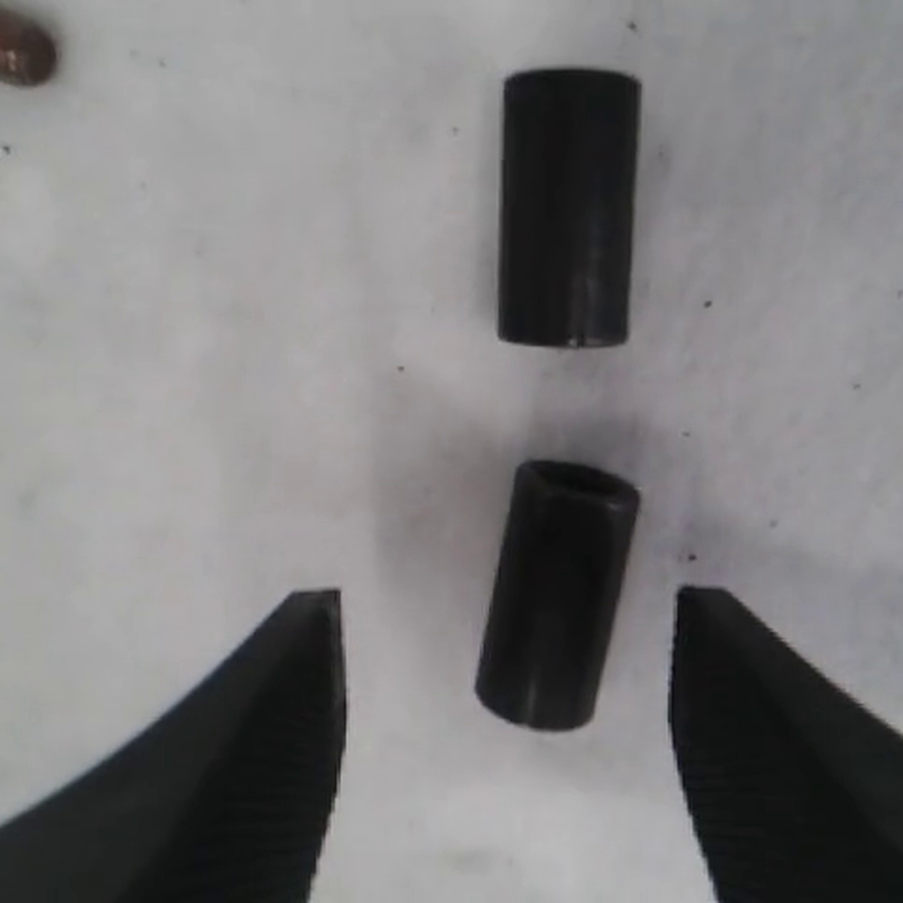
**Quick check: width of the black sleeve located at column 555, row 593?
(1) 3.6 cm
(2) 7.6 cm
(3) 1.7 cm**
3

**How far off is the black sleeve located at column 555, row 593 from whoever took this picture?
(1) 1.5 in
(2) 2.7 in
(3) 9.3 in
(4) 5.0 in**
4

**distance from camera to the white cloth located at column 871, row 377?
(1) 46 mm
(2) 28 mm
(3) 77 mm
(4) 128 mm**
4

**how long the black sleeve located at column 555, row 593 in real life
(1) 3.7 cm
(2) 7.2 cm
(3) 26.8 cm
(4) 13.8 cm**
1

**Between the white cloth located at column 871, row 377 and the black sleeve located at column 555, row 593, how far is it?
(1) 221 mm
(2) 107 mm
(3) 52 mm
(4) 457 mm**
3

